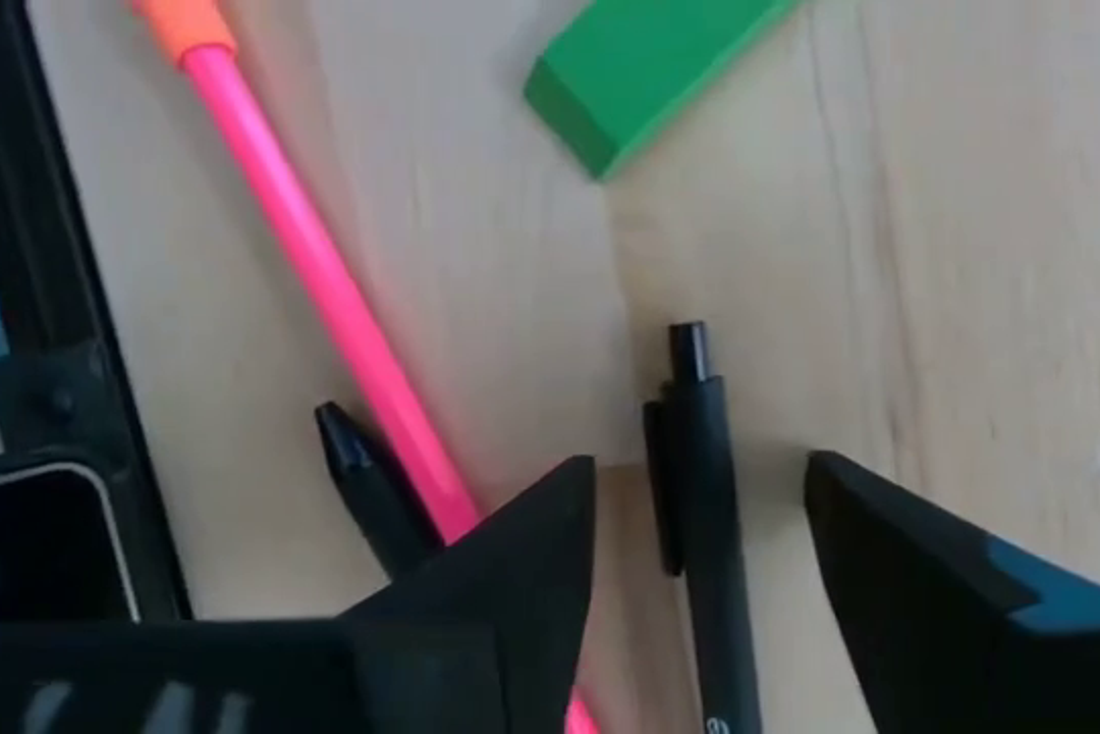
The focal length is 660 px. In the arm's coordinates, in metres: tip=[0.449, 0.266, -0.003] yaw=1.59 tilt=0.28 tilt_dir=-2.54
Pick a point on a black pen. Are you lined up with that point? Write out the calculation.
Black pen: pixel (703, 535)
Going straight down, the gripper lands at: (715, 481)
Offset right in the picture ~ -0.001 m
Offset up in the picture ~ -0.006 m
Picture right, in the arm's axes = (cos(yaw), sin(yaw)) = (cos(1.59), sin(1.59)) = (-0.019, 1.000)
Picture up, in the arm's axes = (-sin(yaw), cos(yaw)) = (-1.000, -0.019)
Move = offset right * picture right + offset up * picture up = -0.001 * (-0.019, 1.000) + (-0.006) * (-1.000, -0.019) = (0.006, -0.001) m
Target = tip + move = (0.449, 0.266) + (0.006, -0.001) = (0.455, 0.265) m
Distance to move = sqrt(0.006**2 + (-0.001)**2) = 0.006 m
Lined up (within 0.02 m)? 0.006 < 0.02, so yes
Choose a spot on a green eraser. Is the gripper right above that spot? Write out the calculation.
Green eraser: pixel (648, 60)
Going straight down, the gripper lands at: (715, 481)
Offset right in the picture ~ -0.010 m
Offset up in the picture ~ 0.064 m
Picture right, in the arm's axes = (cos(yaw), sin(yaw)) = (cos(1.59), sin(1.59)) = (-0.019, 1.000)
Picture up, in the arm's axes = (-sin(yaw), cos(yaw)) = (-1.000, -0.019)
Move = offset right * picture right + offset up * picture up = -0.010 * (-0.019, 1.000) + 0.064 * (-1.000, -0.019) = (-0.064, -0.011) m
Target = tip + move = (0.449, 0.266) + (-0.064, -0.011) = (0.385, 0.255) m
Distance to move = sqrt((-0.064)**2 + (-0.011)**2) = 0.065 m
Lined up (within 0.02 m)? 0.065 >= 0.02, so no
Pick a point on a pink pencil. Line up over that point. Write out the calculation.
Pink pencil: pixel (312, 243)
Going straight down, the gripper lands at: (715, 481)
Offset right in the picture ~ -0.062 m
Offset up in the picture ~ 0.038 m
Picture right, in the arm's axes = (cos(yaw), sin(yaw)) = (cos(1.59), sin(1.59)) = (-0.019, 1.000)
Picture up, in the arm's axes = (-sin(yaw), cos(yaw)) = (-1.000, -0.019)
Move = offset right * picture right + offset up * picture up = -0.062 * (-0.019, 1.000) + 0.038 * (-1.000, -0.019) = (-0.037, -0.063) m
Target = tip + move = (0.449, 0.266) + (-0.037, -0.063) = (0.412, 0.203) m
Distance to move = sqrt((-0.037)**2 + (-0.063)**2) = 0.073 m
Lined up to begin with (within 0.02 m)? 0.073 >= 0.02, so no
